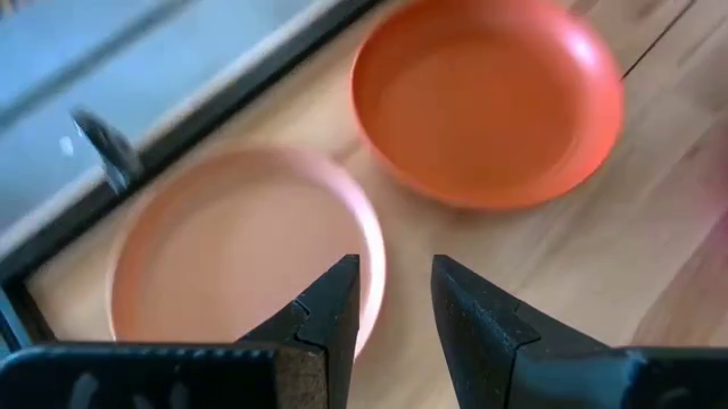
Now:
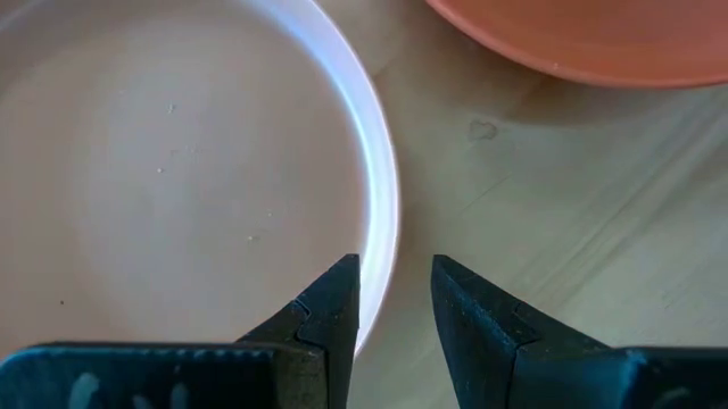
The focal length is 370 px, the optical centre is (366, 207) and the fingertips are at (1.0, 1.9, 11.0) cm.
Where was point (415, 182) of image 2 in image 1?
[394, 262]
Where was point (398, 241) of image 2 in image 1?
[385, 295]
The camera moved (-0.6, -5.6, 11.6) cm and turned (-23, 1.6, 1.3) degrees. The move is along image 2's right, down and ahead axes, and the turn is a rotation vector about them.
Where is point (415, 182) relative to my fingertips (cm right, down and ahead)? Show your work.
In image 1: (394, 262)
Lens distortion: small
Corrected for the turn = (394, 262) rotated by (23, -1.6, -1.3) degrees = (384, 110)
Disparity in y = 110 - 182 = -72 px
Pixels from centre = 110 - 207 = -97 px
Depth = (focal length * move down - pixels from centre * move ahead) / disparity = (370 * (-5.6) - (-97) * 11.6) / (-72) = (-2072 - (-1125.2)) / (-72) = -946.8 / (-72) = 13.1 cm
Right of the camera = (x - centre x) * depth / focal length = (415 - 366) * 13.1 / 370 = 1.7 cm
Down from the camera = (y - centre y) * depth / focal length = (182 - 207) * 13.1 / 370 = -0.9 cm
From the fingertips = (right, down, depth) - fingertips = (1.7, -0.9, 13.1) - (1.0, 1.9, 11.0) = (0.7, -2.8, 2.1) cm
Would the fingertips close on that exact spot? no
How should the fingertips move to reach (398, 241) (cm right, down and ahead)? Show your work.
In image 1: (385, 295)
Lens distortion: small
Corrected for the turn = (385, 295) rotated by (23, -1.6, -1.3) degrees = (375, 144)
Disparity in y = 144 - 241 = -97 px
Pixels from centre = 144 - 207 = -63 px
Depth = (focal length * move down - pixels from centre * move ahead) / disparity = (370 * (-5.6) - (-63) * 11.6) / (-97) = (-2072 - (-730.8)) / (-97) = -1341.2 / (-97) = 13.8 cm
Right of the camera = (x - centre x) * depth / focal length = (398 - 366) * 13.8 / 370 = 1.2 cm
Down from the camera = (y - centre y) * depth / focal length = (241 - 207) * 13.8 / 370 = 1.3 cm
From the fingertips = (right, down, depth) - fingertips = (1.2, 1.3, 13.8) - (1.0, 1.9, 11.0) = (0.2, -0.6, 2.8) cm
Would the fingertips close on that exact spot? no
